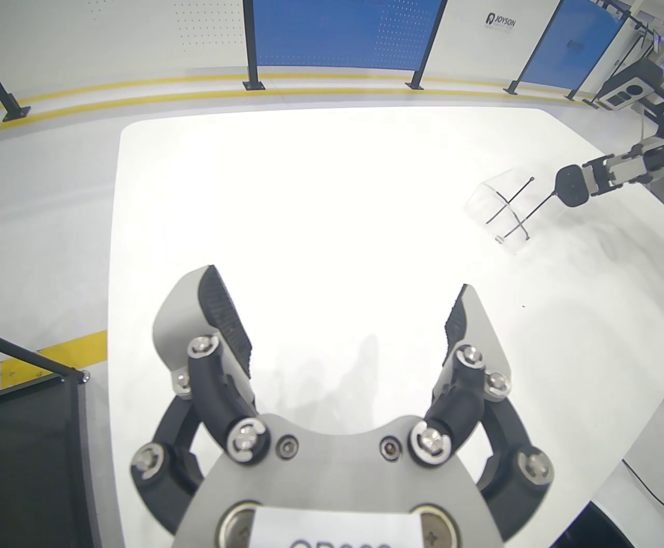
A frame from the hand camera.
Looking from the camera, how much further away is the white table at <333, 208> than the spot at <223, 268> in inches? Number only.
2.9
How far is the spot at <338, 90> from where the picture was taken in inches? Number only.
74.8
Tell me the distance from the viewpoint to the spot at <154, 316>. (in inches) Number only.
7.4
Camera-to-spot at <399, 300> range in inches? Number only.
9.3
Depth estimate for the spot at <431, 10>, please. (in inches) Number only.
66.9
Estimate how far from the lens the spot at <325, 489> is. (in inches) Number only.
1.9
